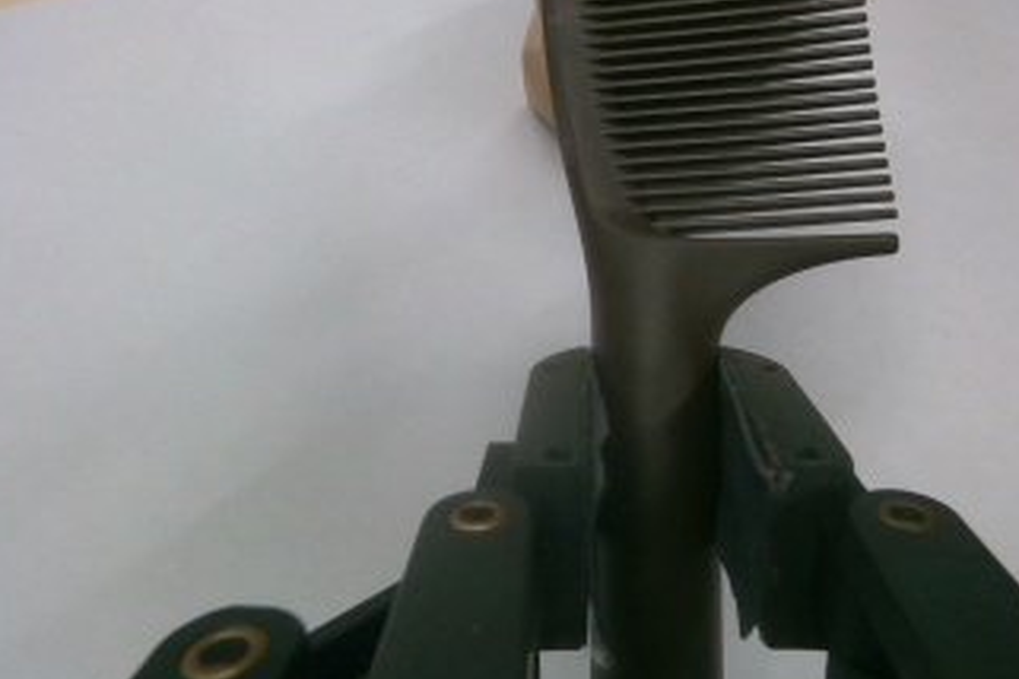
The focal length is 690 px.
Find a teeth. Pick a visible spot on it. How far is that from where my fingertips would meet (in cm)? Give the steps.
Where the fingertips would meet: pixel (650, 404), depth ~ 11.2 cm
Teeth: pixel (728, 65), depth ~ 9.3 cm
Forward = object depth - fingertip depth = 9.3 - 11.2 = -1.9 cm
Right of the fingertips ~ 0.9 cm
Down from the fingertips ~ -4.7 cm
Straight-line distance = sqrt(forward**2 + right**2 + down**2) = sqrt((-1.9)**2 + 0.9**2 + (-4.7)**2) = 5.1 cm
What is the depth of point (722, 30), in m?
0.09
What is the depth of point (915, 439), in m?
0.20
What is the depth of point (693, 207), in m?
0.09
